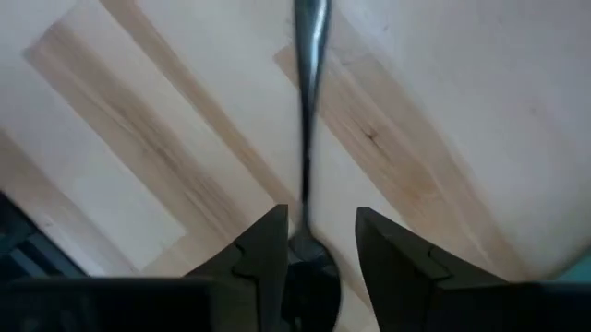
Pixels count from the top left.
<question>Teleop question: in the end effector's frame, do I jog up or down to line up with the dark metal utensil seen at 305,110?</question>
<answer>up</answer>
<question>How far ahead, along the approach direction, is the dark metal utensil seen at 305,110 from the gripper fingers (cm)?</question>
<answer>4.8 centimetres</answer>
